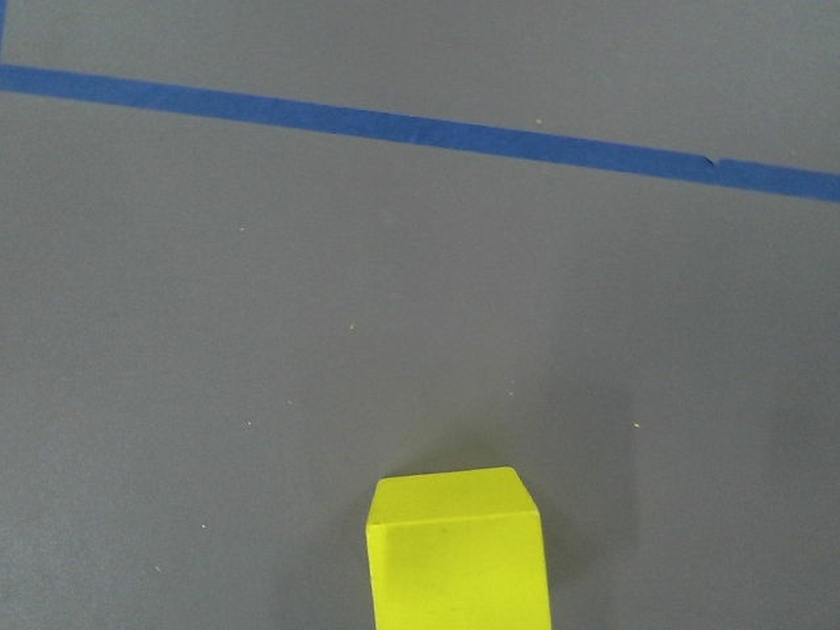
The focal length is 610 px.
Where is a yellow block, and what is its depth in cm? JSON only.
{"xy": [456, 557], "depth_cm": 17.3}
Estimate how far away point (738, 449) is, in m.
0.219
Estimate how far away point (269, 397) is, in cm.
22.1
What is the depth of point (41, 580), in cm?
22.3
